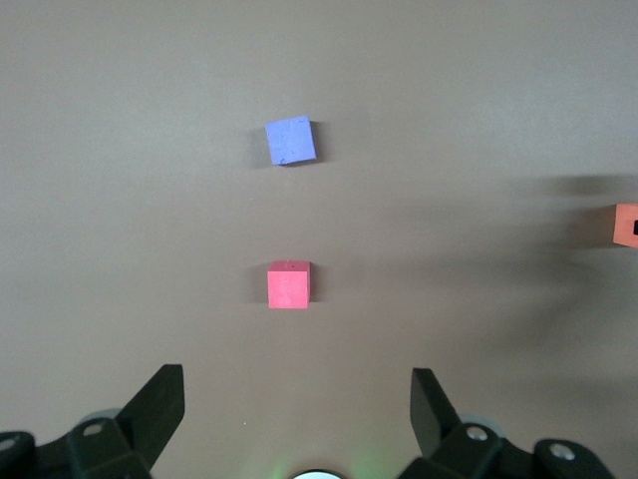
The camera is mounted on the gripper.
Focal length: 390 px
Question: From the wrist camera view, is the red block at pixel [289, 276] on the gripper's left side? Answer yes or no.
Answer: yes

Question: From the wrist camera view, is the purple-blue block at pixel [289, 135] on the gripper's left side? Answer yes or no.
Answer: yes

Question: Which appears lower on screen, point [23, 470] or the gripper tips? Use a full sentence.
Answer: In the photo, point [23, 470] appears lower than the gripper tips.

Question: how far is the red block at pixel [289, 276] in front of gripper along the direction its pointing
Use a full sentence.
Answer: To be level with the red block at pixel [289, 276], the gripper must still advance 417 mm.

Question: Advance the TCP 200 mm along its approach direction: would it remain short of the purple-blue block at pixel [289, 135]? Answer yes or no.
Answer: yes

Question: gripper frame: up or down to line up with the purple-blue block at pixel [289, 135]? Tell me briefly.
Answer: Move the gripper up.

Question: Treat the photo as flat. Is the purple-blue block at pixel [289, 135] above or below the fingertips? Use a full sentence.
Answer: In the photo, the purple-blue block at pixel [289, 135] is above the fingertips.

